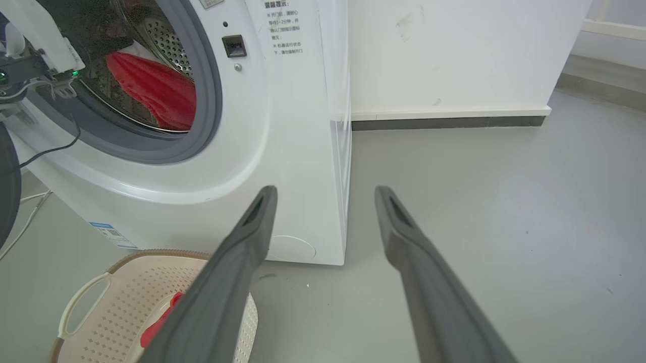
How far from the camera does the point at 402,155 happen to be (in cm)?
86.0

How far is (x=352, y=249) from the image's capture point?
614mm

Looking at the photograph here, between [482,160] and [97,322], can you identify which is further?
[482,160]

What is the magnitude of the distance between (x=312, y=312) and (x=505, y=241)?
19.14 inches

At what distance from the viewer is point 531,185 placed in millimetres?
693

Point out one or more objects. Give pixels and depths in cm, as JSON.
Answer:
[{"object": "dark skirting", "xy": [444, 122], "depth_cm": 92.1}]

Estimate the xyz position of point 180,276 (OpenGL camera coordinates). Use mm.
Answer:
(-304, -214, -525)

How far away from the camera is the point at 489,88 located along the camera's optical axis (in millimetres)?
817

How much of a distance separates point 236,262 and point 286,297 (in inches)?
21.05

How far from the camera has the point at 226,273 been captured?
68 millimetres

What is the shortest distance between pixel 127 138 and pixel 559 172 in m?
1.101

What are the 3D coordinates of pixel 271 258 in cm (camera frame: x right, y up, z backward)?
(-11.5, -18.6, -56.8)

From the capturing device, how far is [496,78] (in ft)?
2.598

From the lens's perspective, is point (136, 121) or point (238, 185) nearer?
point (238, 185)

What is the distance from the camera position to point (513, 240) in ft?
1.902

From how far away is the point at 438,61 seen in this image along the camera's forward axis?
2.588 feet

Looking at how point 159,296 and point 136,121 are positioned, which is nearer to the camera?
point 136,121

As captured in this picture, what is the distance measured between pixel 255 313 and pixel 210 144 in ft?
1.074
